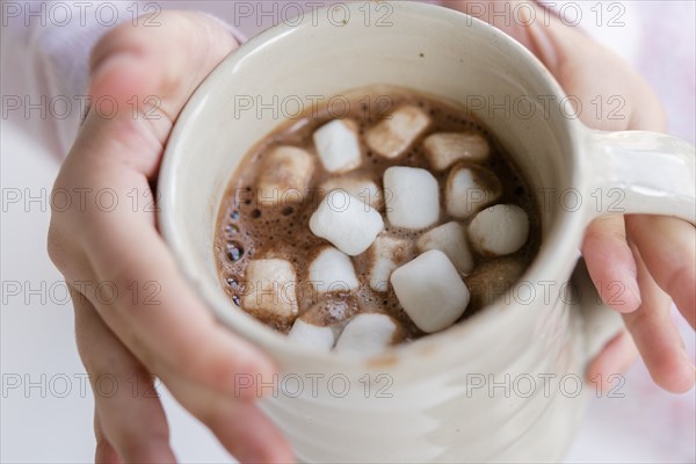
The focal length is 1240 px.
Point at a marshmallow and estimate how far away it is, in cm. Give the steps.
Position in the image: (430, 291)
Edge pixels: (414, 260), (448, 326)
Size in pixels = √((448 - 414)² + (326 - 260)²) = 74 px
Physical size ≈ 1.6 cm
Distance from the camera = focal length · physical size / size in pixels = 1240 · 1.6 / 74 = 26.8 cm
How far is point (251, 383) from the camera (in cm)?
23.2
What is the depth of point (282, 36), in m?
0.269
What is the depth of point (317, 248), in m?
0.285
